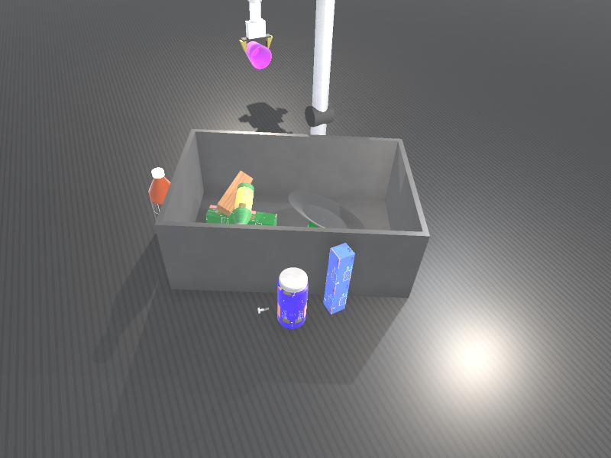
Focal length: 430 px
What distance separates the cup at (259, 55) from the camera, in m?
1.715

Please tell me the depth of the surface at (43, 385) as seen from the camera. Give it in m.
0.890

I want to know how far the bottle at (244, 203) is from the camera. Give it in m.
1.125

which one closer to camera, the plate at (324, 211) or the surface at (272, 129)?
plate at (324, 211)

